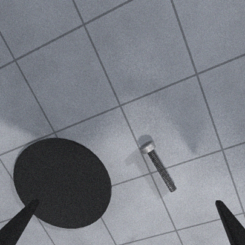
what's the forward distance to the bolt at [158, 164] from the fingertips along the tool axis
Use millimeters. 38 mm
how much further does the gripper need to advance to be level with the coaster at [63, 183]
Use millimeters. 50 mm
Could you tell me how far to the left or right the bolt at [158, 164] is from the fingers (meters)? right 0.020 m
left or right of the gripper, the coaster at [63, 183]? left
